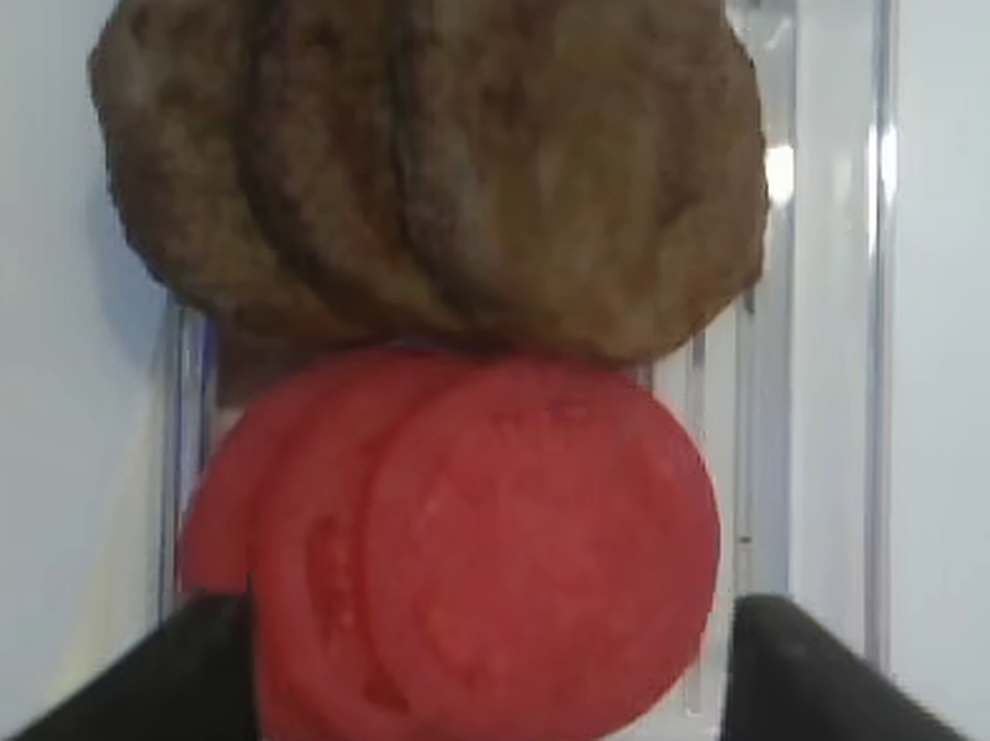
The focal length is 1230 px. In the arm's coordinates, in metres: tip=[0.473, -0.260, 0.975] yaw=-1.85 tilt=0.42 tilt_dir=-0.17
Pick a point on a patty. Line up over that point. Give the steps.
Patty: at (580, 117)
Spot straight below the gripper: (517, 584)
Offset right in the image ≈ 0.011 m
Offset up in the image ≈ 0.088 m
Image right, in the arm's axes = (cos(yaw), sin(yaw)) = (cos(-1.85), sin(-1.85)) = (-0.276, -0.961)
Image up, in the arm's axes = (-sin(yaw), cos(yaw)) = (0.961, -0.276)
Move = offset right × image right + offset up × image up = 0.011 × (-0.276, -0.961) + 0.088 × (0.961, -0.276) = (0.082, -0.035) m
New position = tip + move = (0.473, -0.260) + (0.082, -0.035) = (0.555, -0.295) m
Length of the move = √(0.082² + (-0.035)²) = 0.089 m
Lined up already (within 0.02 m)? 0.089 ≥ 0.02, so no
